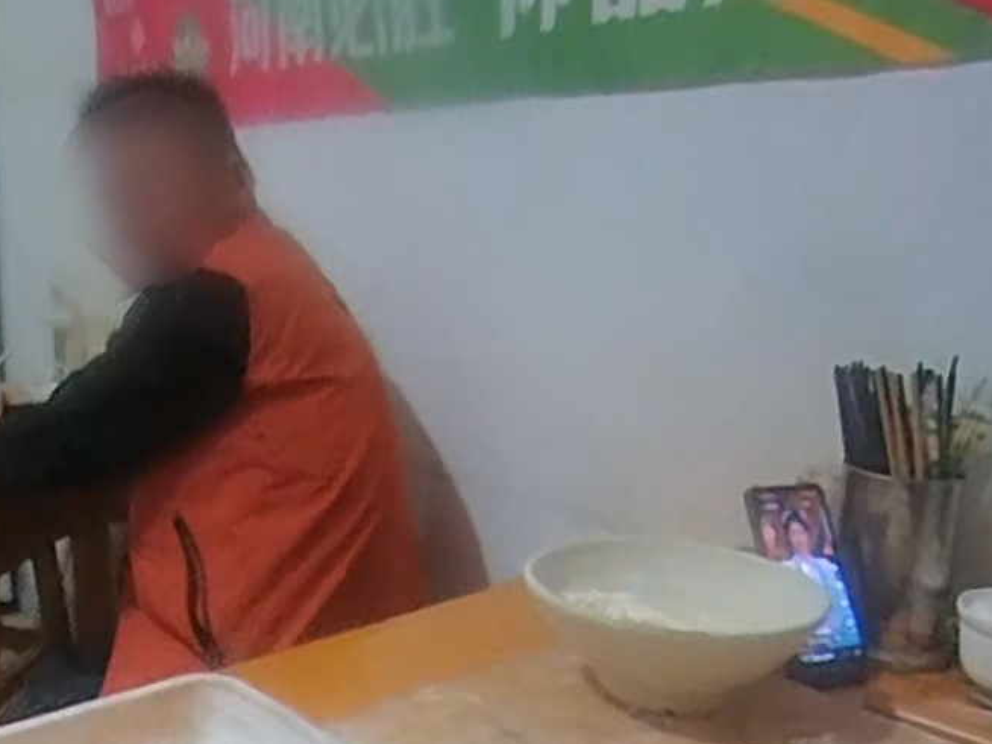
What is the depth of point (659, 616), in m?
0.724
